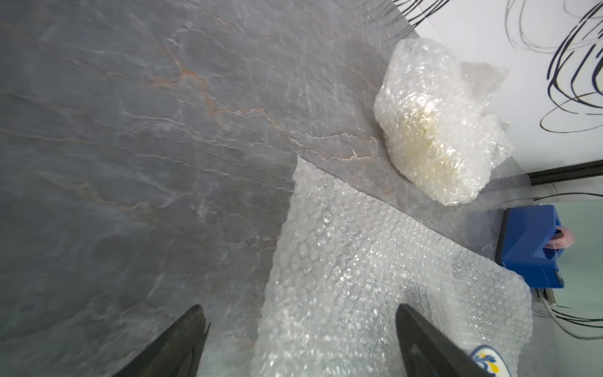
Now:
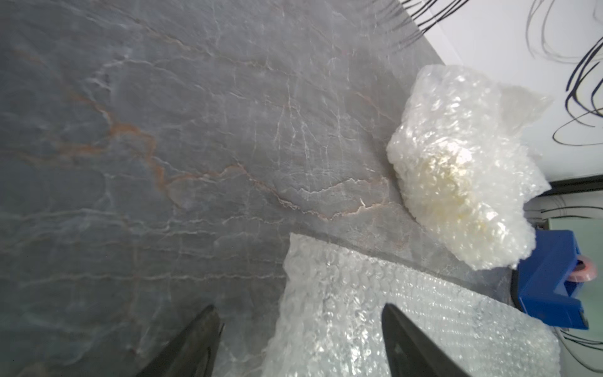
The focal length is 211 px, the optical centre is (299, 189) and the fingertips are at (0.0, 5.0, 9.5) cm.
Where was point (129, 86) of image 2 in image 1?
[190, 46]
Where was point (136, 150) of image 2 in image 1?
[195, 87]
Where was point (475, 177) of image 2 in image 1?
[439, 124]
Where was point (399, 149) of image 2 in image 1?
[382, 105]
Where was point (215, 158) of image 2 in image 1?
[244, 101]
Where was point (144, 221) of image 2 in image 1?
[201, 133]
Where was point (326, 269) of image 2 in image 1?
[324, 189]
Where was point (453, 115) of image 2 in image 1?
[420, 75]
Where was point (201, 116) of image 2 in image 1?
[235, 71]
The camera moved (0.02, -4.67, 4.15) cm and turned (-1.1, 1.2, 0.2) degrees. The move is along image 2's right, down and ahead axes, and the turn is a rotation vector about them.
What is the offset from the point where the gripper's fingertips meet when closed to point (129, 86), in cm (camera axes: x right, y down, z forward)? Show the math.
Match in image 1: (190, 46)
Lens distortion: small
Corrected for the turn = (190, 46) rotated by (1.1, -1.2, -0.2) degrees = (182, 39)
Disparity in x = 182 - 129 = 53 px
Pixels from centre = 182 - 299 = -117 px
Depth = (focal length * move right - pixels from centre * move ahead) / disparity = (211 * 0.02 - (-117) * 4.15) / 53 = (4.22 - (-485.55)) / 53 = 489.77 / 53 = 9.2 cm
Right of the camera ~ -7.5 cm
Down from the camera ~ -4.2 cm
From the fingertips = (right, down, depth) - fingertips = (-7.5, -4.2, 9.2) - (0.0, 5.0, 9.5) = (-7.5, -9.2, -0.3) cm
Would the fingertips close on that exact spot? no
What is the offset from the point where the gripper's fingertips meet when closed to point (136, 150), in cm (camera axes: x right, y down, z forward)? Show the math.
Match in image 1: (195, 87)
Lens distortion: small, but non-square pixels can throw off triangulation
Depth ~ 8.8 cm
Right of the camera = (x - centre x) * depth / focal length = (136 - 299) * 8.8 / 211 = -6.8 cm
Down from the camera = (y - centre y) * depth / focal length = (150 - 189) * 8.8 / 211 = -1.6 cm
From the fingertips = (right, down, depth) - fingertips = (-6.8, -1.6, 8.8) - (0.0, 5.0, 9.5) = (-6.8, -6.6, -0.7) cm
Would the fingertips close on that exact spot? no
